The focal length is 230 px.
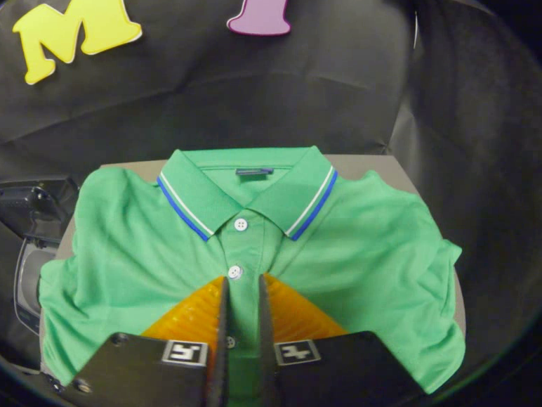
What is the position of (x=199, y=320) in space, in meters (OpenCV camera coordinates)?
(-0.031, 0.062, 0.086)

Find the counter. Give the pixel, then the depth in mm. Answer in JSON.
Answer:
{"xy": [387, 165], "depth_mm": 240}

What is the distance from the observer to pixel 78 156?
49.5 cm

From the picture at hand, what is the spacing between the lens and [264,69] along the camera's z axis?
0.443m

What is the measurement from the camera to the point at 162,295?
0.122m

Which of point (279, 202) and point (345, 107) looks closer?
point (279, 202)

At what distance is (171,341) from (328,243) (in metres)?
0.119

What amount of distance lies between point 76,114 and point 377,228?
0.687 m

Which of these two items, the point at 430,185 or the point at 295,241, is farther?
the point at 430,185

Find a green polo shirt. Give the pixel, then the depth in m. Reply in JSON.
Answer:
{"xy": [353, 253], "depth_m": 0.144}

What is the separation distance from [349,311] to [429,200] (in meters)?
0.511

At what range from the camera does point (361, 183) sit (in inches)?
6.90

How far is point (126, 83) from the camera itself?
1.206ft

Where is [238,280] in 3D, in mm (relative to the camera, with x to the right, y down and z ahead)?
(-19, 55, 132)

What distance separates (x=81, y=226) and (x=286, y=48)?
540mm

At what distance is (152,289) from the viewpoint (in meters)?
0.123

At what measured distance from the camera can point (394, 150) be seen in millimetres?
567

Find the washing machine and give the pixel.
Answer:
(29,268)

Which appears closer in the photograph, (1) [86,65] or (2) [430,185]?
(1) [86,65]

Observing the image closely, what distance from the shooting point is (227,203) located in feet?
0.533
